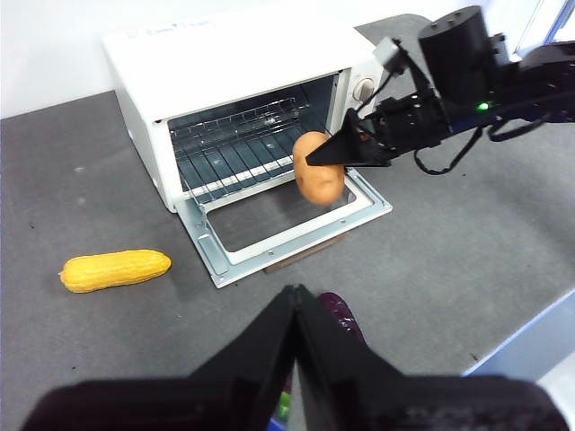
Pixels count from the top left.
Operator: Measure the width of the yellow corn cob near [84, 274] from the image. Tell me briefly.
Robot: Close to 1.7 inches.
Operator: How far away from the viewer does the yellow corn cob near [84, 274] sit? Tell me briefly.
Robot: Looks like 20.6 inches.
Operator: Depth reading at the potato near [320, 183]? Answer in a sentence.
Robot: I'd say 20.9 inches.
